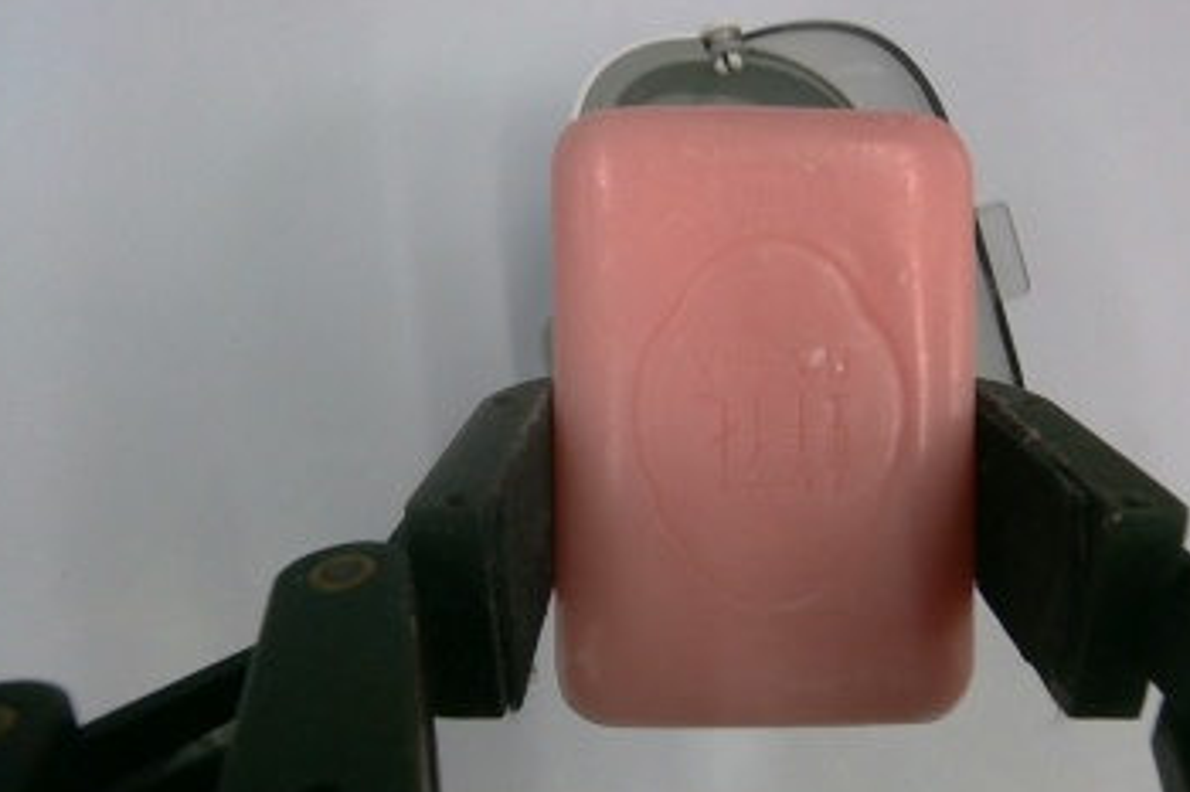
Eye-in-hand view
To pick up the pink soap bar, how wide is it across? 2.0 in
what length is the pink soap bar 2.9 in
